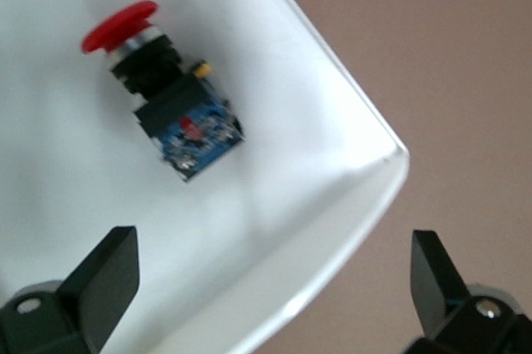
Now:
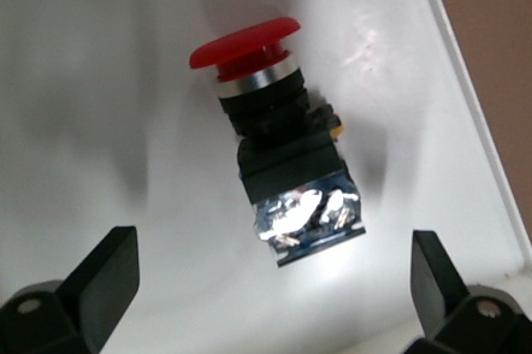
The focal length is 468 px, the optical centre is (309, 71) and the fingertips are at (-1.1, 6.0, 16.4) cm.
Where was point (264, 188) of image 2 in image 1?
[156, 126]
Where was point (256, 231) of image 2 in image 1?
[162, 160]
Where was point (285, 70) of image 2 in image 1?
[152, 36]
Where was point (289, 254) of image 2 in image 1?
[191, 171]
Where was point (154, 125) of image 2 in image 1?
[78, 109]
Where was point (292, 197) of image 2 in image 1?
[179, 127]
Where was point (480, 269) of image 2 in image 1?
[360, 157]
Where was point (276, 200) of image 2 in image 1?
[168, 133]
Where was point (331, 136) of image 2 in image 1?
[195, 75]
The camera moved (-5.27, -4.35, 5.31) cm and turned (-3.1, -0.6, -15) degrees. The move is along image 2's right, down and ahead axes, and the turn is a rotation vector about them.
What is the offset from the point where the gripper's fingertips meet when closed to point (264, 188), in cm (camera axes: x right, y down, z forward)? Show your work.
Same point in image 1: (156, 126)
Lens distortion: small
With the camera's turn undone = (156, 126) rotated by (3.1, 0.6, 15) degrees = (156, 60)
Shift in y = 60 − 188 = -128 px
Pixels from centre = 60 − 71 = -11 px
Depth = (focal length × move down − pixels from centre × move ahead) / shift = (468 × (-4.35) − (-11) × 5.31) / (-128) = (-2035.8 − (-58.41)) / (-128) = -1977.39 / (-128) = 15.4 cm
Right of the camera = (x − centre x) × depth / focal length = (264 − 309) × 15.4 / 468 = -1.5 cm
Down from the camera = (y − centre y) × depth / focal length = (188 − 71) × 15.4 / 468 = 3.9 cm
Offset = (right, down, depth) − fingertips = (-1.5, 3.9, 15.4) − (-1.1, 6.0, 16.4) = (-0.4, -2.1, -1.0) cm
Is that point where the fingertips would close? no
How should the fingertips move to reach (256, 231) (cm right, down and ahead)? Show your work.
Same point in image 1: (162, 160)
Lens distortion: small
With the camera's turn undone = (162, 160) rotated by (3.1, 0.6, 15) degrees = (154, 94)
Shift in y = 94 − 231 = -137 px
Pixels from centre = 94 − 71 = 23 px
Depth = (focal length × move down − pixels from centre × move ahead) / shift = (468 × (-4.35) − 23 × 5.31) / (-137) = (-2035.8 − 122.13) / (-137) = -2157.93 / (-137) = 15.8 cm
Right of the camera = (x − centre x) × depth / focal length = (256 − 309) × 15.8 / 468 = -1.8 cm
Down from the camera = (y − centre y) × depth / focal length = (231 − 71) × 15.8 / 468 = 5.4 cm
Offset = (right, down, depth) − fingertips = (-1.8, 5.4, 15.8) − (-1.1, 6.0, 16.4) = (-0.7, -0.6, -0.6) cm
Is that point where the fingertips would close? yes
